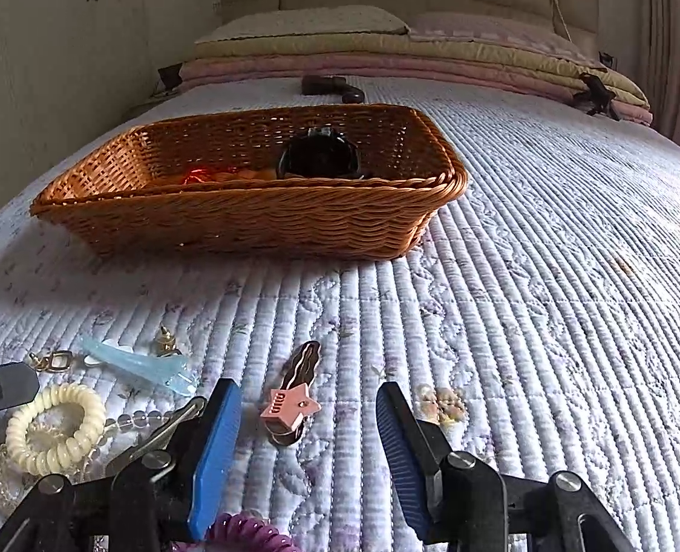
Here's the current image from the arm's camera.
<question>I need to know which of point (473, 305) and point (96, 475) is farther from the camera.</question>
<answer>Checking point (473, 305) against point (96, 475), the farther from the camera turns out to be point (473, 305).</answer>
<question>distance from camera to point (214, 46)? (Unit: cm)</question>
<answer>From the lens, point (214, 46) is about 101.0 centimetres away.</answer>
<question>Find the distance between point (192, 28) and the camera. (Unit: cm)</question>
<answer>The distance from the camera to point (192, 28) is 154.1 centimetres.</answer>
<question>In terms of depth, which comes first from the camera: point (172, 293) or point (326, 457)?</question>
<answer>Of the two, point (172, 293) and point (326, 457), the one nearest the camera is point (326, 457).</answer>
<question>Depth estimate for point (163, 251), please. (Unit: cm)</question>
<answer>Relative to the camera, point (163, 251) sits at a depth of 23.5 centimetres.</answer>
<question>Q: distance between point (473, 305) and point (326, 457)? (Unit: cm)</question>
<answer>Between point (473, 305) and point (326, 457), the distance is 11.8 centimetres.</answer>
